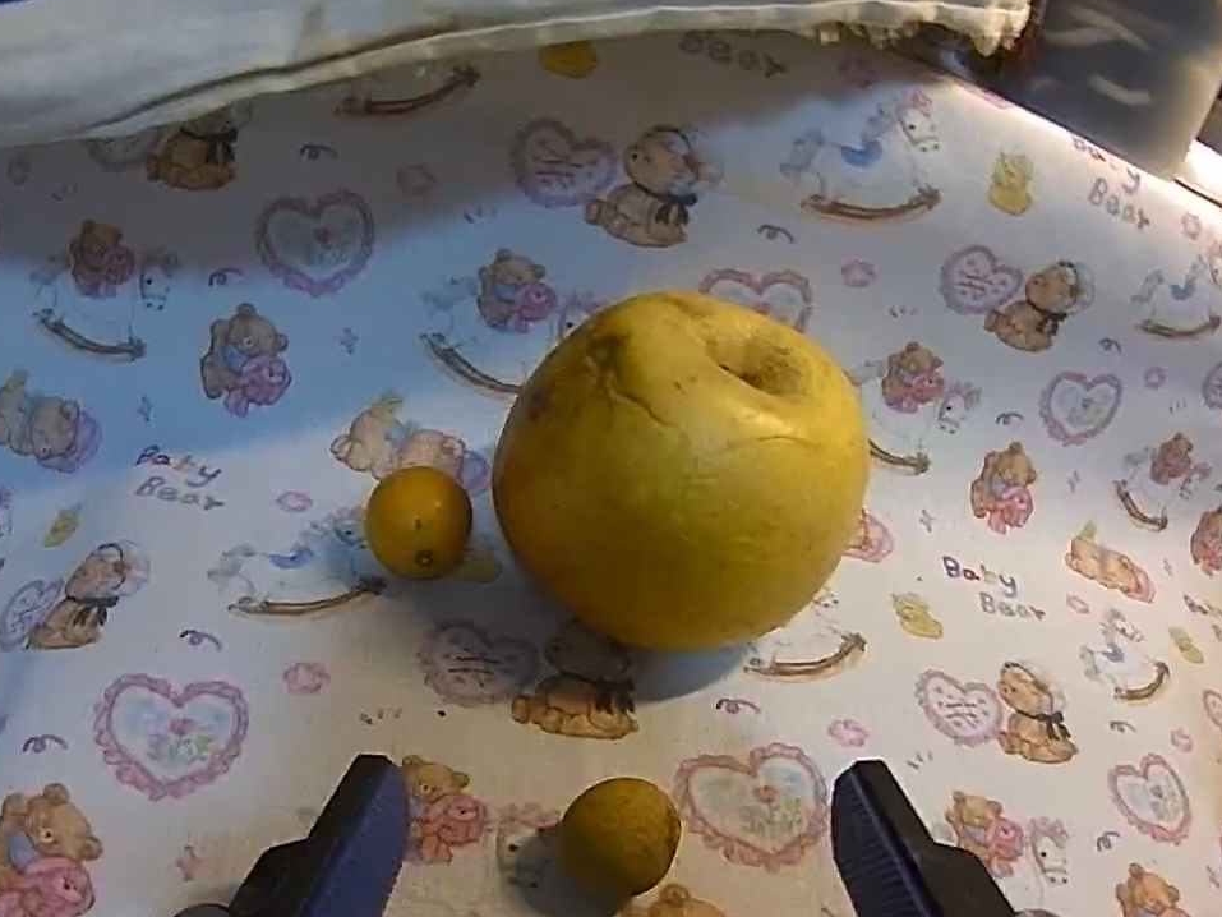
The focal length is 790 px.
**The small yellow-green fruit at column 619, row 833 width? In cm, please. Just the number.**
2.2

**Estimate the big yellow apple at column 683, row 465's real width, not how big it looks in the image. In cm, please. Just the number.**
8.1

